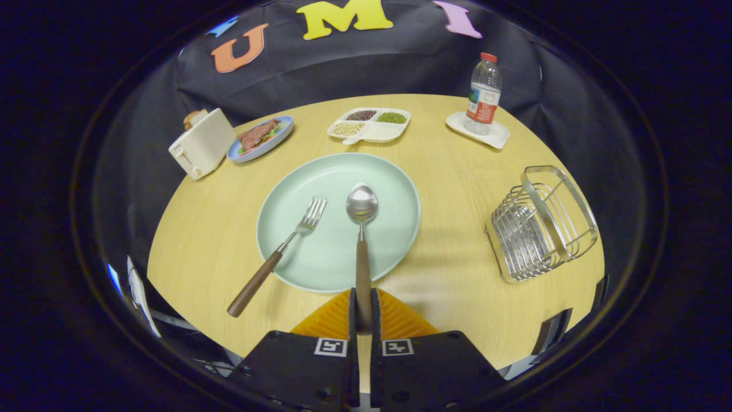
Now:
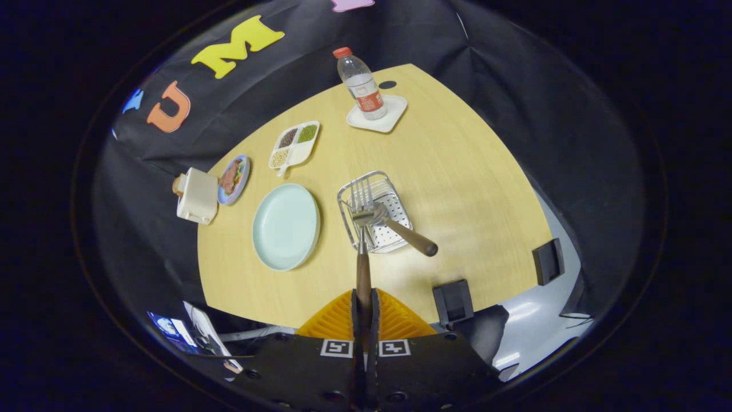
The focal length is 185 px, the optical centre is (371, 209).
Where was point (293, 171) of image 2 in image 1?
[362, 148]
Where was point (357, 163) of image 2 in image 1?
[465, 166]
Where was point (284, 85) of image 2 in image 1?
[364, 73]
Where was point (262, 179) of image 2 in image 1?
[309, 143]
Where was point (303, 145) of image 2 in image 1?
[386, 126]
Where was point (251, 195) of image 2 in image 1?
[280, 160]
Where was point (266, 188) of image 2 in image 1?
[309, 156]
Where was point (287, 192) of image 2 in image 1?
[354, 165]
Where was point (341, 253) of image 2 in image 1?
[439, 279]
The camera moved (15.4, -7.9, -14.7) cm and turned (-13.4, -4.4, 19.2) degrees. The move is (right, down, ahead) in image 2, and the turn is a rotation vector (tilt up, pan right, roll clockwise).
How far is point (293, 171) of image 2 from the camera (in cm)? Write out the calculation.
Same point in image 1: (362, 148)
Lens distortion: too large to triangulate
Depth ≈ 43.1 cm
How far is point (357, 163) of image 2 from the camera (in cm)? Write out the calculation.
Same point in image 1: (465, 166)
Lens distortion: too large to triangulate
Depth ≈ 36.9 cm
